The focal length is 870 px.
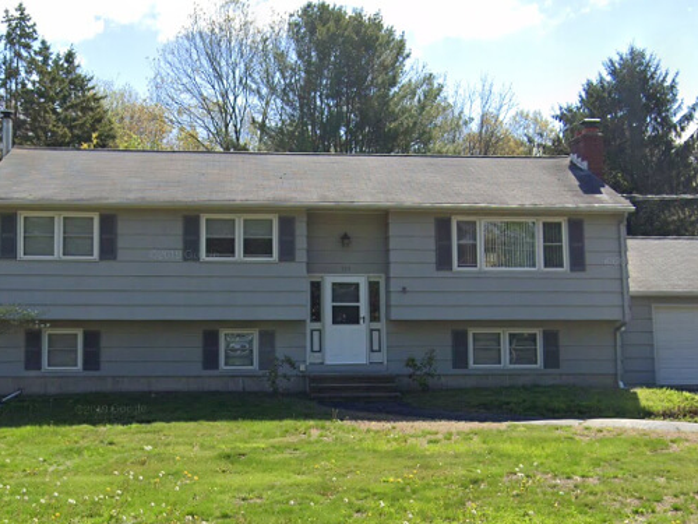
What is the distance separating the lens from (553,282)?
17.1 meters

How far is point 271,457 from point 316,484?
1.52 meters

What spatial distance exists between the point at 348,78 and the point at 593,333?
69.5 feet

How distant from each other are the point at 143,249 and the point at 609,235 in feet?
30.0

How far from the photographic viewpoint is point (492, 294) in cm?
1697

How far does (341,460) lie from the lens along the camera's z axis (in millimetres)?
10190

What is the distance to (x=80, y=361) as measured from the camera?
1720 centimetres

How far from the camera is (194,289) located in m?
16.7

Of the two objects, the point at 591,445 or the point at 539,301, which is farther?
the point at 539,301

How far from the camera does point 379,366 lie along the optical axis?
57.3 ft

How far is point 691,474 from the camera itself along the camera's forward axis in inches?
361

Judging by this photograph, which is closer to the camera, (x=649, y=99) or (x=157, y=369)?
(x=157, y=369)

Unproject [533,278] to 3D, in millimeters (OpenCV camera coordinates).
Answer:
(3668, 332, 17070)

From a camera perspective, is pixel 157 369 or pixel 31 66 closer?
pixel 157 369

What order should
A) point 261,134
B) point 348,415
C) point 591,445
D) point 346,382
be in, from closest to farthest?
point 591,445, point 348,415, point 346,382, point 261,134

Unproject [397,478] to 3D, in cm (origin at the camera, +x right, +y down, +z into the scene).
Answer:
(51, 228, 919)

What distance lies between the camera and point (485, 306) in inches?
667

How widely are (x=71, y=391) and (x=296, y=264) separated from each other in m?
4.85

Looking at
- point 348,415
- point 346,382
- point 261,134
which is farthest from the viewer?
point 261,134

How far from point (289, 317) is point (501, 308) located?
13.5 feet

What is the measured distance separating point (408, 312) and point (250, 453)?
6757 millimetres

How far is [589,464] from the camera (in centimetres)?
967

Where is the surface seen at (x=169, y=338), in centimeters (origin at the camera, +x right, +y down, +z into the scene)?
(-346, 149, 1723)
